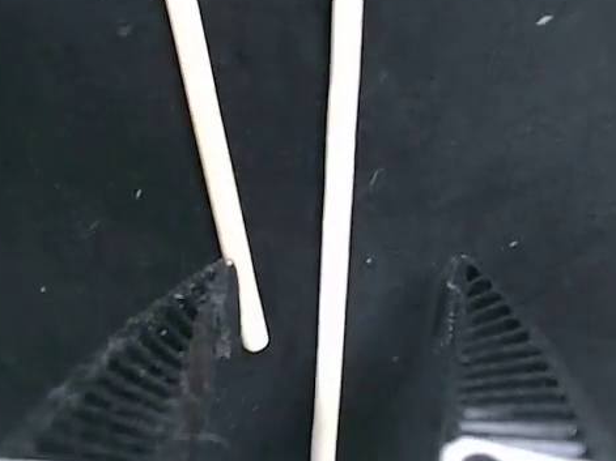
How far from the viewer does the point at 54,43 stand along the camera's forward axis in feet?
0.385

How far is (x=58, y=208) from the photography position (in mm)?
127

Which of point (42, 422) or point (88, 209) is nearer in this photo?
point (42, 422)

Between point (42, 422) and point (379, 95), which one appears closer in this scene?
point (42, 422)

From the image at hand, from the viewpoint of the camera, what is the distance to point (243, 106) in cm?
12.3

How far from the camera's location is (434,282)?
0.136 metres

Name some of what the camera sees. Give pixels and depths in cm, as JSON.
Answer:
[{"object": "table", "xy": [556, 94], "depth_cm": 12.6}]

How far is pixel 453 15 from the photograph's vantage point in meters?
0.121

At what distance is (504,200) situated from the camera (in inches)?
5.20

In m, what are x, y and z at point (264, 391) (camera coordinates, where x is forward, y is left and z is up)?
(0.142, 0.010, -0.038)

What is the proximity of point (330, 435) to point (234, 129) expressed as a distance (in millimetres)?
76

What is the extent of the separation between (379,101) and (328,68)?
0.013m

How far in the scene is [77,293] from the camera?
13.2 centimetres

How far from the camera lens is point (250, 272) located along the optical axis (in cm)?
13.3

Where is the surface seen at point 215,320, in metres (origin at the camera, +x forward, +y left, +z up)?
(0.113, 0.018, -0.017)

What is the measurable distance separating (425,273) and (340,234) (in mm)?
22

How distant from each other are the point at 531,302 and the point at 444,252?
0.079ft
